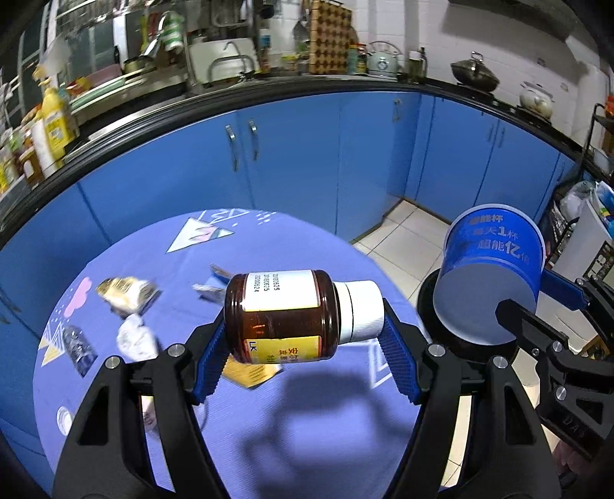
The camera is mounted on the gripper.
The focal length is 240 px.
What is the depth value of the spot at pixel (388, 133) (cm)?
around 91.8 centimeters

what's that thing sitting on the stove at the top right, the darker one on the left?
it's a dark wok or pan with a lid on it.

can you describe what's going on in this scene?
a black two-fingered gripper is holding a brown bottle with a white cap above a round purple-blue table scattered with crumpled wrappers and other litter. on the right, another gripper is holding a blue and white cup over a dark bin. behind them is a kitchen with blue cabinets, a dark countertop and white tiled walls.

The spot at pixel (228, 433) or the spot at pixel (175, 133), which one's closer?
the spot at pixel (228, 433)

What's the depth to the brown bottle at (284, 315) (cm)?
around 8.8 centimeters

How far does the camera sit from the spot at pixel (243, 74) (cm)?
around 61.0 centimeters

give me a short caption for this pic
robot grippers tidying up in a blue kitchen

